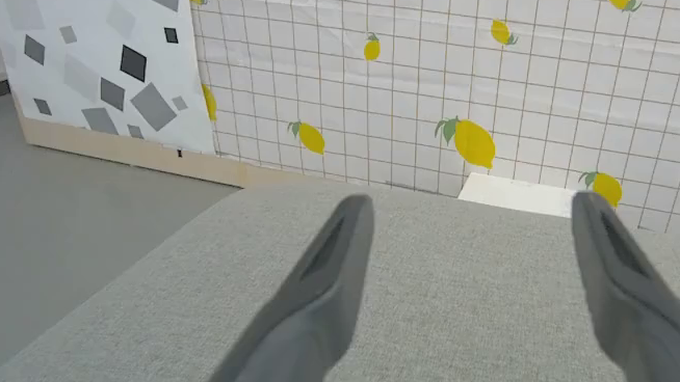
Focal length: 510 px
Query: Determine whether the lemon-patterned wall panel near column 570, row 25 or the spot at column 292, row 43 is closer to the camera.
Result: lemon-patterned wall panel near column 570, row 25
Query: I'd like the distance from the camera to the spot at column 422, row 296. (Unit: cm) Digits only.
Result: 33.0
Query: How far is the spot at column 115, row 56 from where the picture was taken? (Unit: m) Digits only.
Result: 1.204
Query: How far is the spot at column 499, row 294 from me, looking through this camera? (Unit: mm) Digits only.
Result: 323
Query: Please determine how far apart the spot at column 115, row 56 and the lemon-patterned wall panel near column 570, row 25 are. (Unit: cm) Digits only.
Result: 95.4
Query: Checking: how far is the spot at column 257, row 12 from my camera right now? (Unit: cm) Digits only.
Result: 100.2
